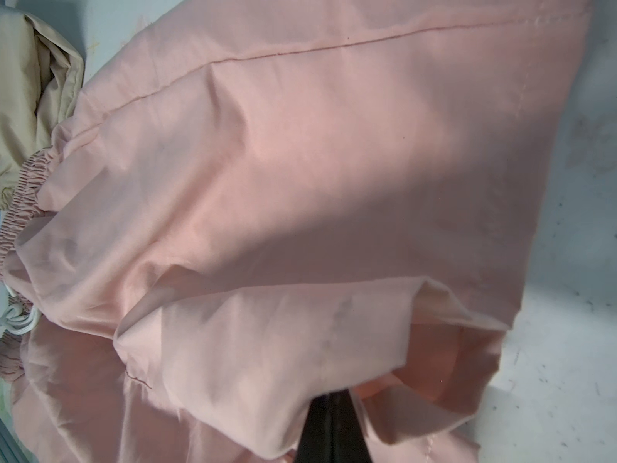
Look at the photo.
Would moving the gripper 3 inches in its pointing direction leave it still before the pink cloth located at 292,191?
Yes.
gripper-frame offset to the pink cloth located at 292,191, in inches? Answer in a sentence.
Move 0.8 inches to the left, 1.6 inches up and 3.7 inches forward.
